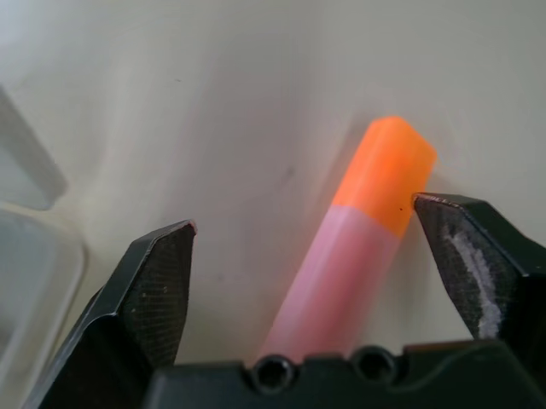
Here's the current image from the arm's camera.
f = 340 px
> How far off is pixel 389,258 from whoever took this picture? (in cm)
10.4
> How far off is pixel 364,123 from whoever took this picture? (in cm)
12.5
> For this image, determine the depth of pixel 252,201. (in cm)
11.8
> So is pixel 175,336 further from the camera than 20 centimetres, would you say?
No
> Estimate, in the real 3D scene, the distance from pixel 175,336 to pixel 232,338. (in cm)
2.7
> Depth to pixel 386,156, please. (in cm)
10.6
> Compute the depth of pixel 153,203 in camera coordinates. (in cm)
11.9
